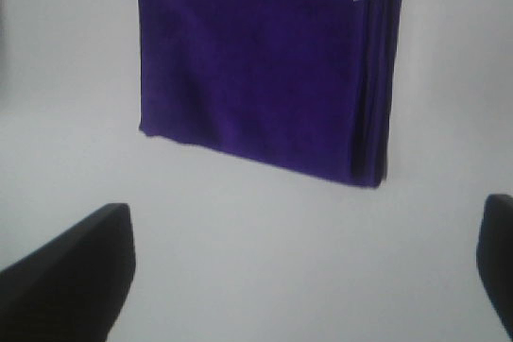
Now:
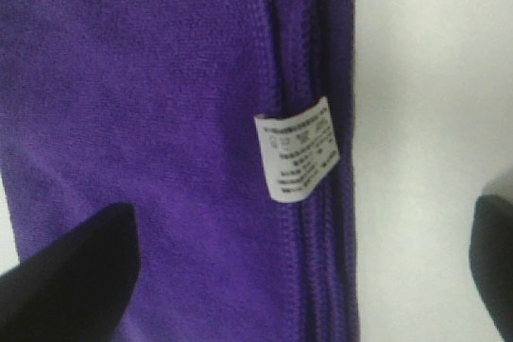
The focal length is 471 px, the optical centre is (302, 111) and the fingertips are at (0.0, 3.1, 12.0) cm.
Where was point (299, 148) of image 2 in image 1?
out of view
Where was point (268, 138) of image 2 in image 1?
out of view
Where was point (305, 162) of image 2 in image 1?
out of view
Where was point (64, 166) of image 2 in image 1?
[196, 4]
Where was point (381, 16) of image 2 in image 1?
out of view
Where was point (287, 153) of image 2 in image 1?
out of view
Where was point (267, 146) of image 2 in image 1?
out of view
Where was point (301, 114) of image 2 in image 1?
out of view
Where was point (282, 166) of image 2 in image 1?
out of view
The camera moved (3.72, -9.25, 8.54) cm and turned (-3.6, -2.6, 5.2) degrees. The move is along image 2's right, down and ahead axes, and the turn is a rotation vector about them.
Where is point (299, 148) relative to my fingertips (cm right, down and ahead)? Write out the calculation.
Same point in image 1: out of view, so can't triangulate
Depth ≈ 11.8 cm
Right of the camera = (x - centre x) · depth / focal length = (299 - 302) · 11.8 / 471 = -0.1 cm
Down from the camera = (y - centre y) · depth / focal length = (148 - 111) · 11.8 / 471 = 0.9 cm
From the fingertips = (right, down, depth) - fingertips = (-0.1, 0.9, 11.8) - (0.0, 3.1, 12.0) = (-0.1, -2.2, -0.2) cm
Between the fingers? no
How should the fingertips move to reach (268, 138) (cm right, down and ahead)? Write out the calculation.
Same point in image 1: out of view, so can't triangulate
Depth ≈ 12.1 cm
Right of the camera = (x - centre x) · depth / focal length = (268 - 302) · 12.1 / 471 = -0.9 cm
Down from the camera = (y - centre y) · depth / focal length = (138 - 111) · 12.1 / 471 = 0.7 cm
From the fingertips = (right, down, depth) - fingertips = (-0.9, 0.7, 12.1) - (0.0, 3.1, 12.0) = (-0.9, -2.4, 0.1) cm
Between the fingers? no
